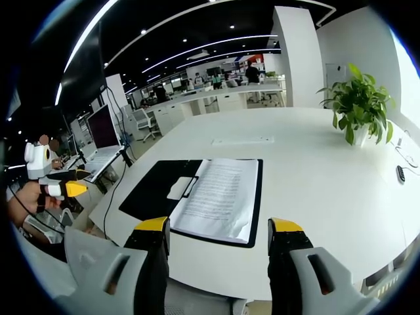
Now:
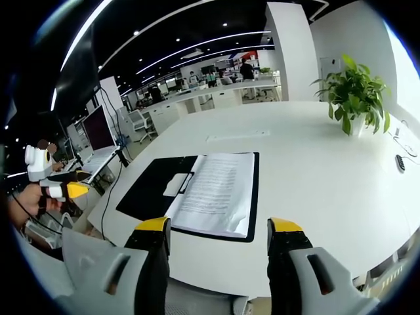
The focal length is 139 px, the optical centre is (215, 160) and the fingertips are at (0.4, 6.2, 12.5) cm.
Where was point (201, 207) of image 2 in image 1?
[204, 212]
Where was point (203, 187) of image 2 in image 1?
[207, 192]
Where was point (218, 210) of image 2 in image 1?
[222, 216]
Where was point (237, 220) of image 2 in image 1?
[239, 227]
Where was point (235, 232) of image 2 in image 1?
[237, 238]
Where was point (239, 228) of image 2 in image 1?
[241, 234]
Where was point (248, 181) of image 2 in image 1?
[251, 188]
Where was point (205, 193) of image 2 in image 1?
[209, 199]
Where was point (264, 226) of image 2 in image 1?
[265, 227]
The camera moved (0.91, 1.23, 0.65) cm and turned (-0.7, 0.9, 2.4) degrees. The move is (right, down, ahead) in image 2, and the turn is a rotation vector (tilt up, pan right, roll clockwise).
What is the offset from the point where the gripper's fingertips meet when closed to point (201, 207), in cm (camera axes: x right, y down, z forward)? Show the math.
In image 1: (204, 212)
Lens distortion: small
Corrected for the turn = (204, 212) rotated by (0.7, -0.9, -2.4) degrees = (204, 211)
Disparity in y = 211 - 207 = 4 px, too small to triangulate
Depth ~ 33.3 cm
Right of the camera ~ -3.6 cm
Down from the camera ~ 11.9 cm
Offset = (right, down, depth) - fingertips = (-3.6, 11.9, 33.3) - (0.4, 6.2, 12.5) = (-4.0, 5.7, 20.8) cm
Between the fingers? no
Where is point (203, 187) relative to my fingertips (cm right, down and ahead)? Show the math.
In image 1: (207, 192)
Lens distortion: small
Corrected for the turn = (207, 192) rotated by (0.7, -0.9, -2.4) degrees = (206, 191)
Disparity in y = 191 - 187 = 4 px, too small to triangulate
Depth ~ 39.2 cm
Right of the camera ~ -3.4 cm
Down from the camera ~ 7.8 cm
Offset = (right, down, depth) - fingertips = (-3.4, 7.8, 39.2) - (0.4, 6.2, 12.5) = (-3.8, 1.6, 26.7) cm
Between the fingers? no
